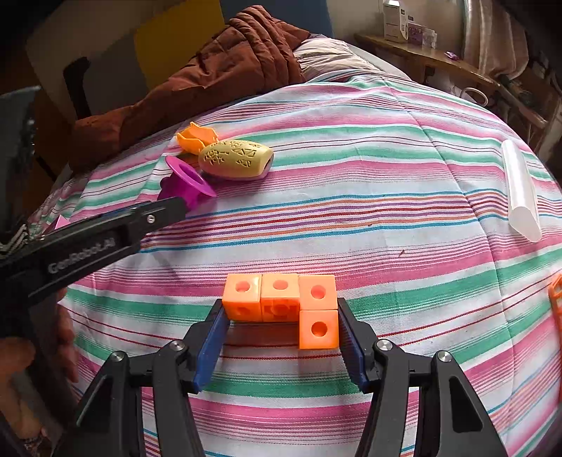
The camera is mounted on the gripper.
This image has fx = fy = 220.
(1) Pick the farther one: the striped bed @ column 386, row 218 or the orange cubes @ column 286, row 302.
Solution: the striped bed
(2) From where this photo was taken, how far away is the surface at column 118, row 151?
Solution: 10.8 inches
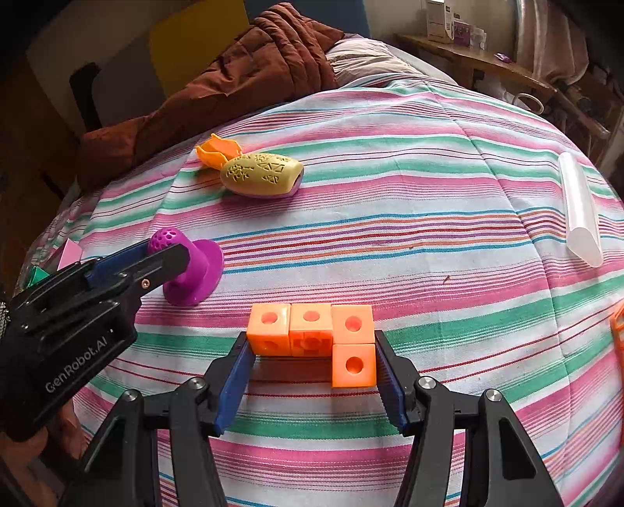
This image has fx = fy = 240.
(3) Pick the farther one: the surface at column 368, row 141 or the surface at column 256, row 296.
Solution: the surface at column 368, row 141
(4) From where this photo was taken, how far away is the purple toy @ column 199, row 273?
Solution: 6.0 inches
